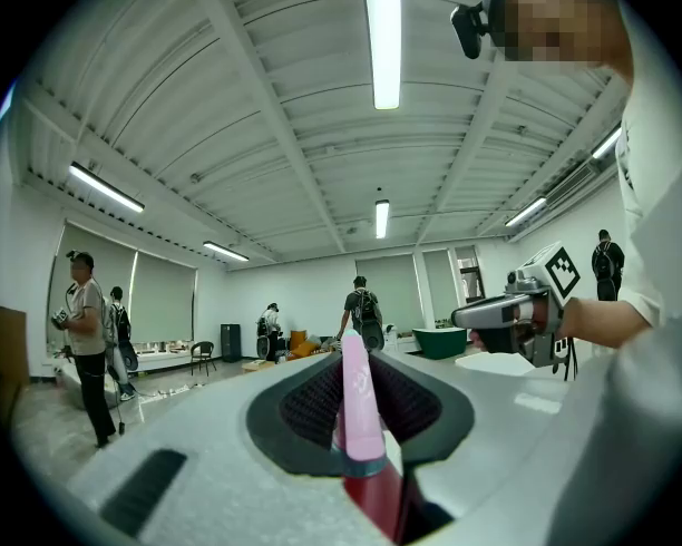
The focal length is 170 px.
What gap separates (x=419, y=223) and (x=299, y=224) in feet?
8.477

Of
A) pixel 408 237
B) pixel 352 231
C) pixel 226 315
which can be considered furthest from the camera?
pixel 226 315

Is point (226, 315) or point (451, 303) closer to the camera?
point (451, 303)

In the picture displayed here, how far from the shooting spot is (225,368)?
333.1 centimetres

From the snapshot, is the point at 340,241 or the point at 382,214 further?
the point at 340,241

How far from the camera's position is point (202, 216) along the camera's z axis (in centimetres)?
225.8

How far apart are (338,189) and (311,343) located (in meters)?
3.250

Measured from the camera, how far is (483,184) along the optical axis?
2066 mm

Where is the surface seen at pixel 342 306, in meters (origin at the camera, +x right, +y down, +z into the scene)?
(0.040, 0.866, 4.220)

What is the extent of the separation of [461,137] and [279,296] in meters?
4.963

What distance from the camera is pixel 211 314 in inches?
162.95

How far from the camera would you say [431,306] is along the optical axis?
12.710ft

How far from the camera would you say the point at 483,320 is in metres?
0.170

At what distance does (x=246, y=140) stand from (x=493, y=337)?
2.226 m

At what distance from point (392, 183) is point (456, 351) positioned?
3.558 metres

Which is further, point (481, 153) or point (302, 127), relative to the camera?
point (481, 153)

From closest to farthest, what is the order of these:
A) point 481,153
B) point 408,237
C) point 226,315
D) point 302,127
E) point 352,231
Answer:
point 302,127 → point 481,153 → point 352,231 → point 408,237 → point 226,315

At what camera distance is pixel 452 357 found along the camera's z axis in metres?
2.906

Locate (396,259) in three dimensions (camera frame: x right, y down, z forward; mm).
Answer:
(1480, -376, 4364)

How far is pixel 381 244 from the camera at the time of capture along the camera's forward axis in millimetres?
4220

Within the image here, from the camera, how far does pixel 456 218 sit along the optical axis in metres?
3.215

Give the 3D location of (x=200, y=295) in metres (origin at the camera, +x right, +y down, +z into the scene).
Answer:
(-3.877, 0.630, 3.877)

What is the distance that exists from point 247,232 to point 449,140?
3.682 meters
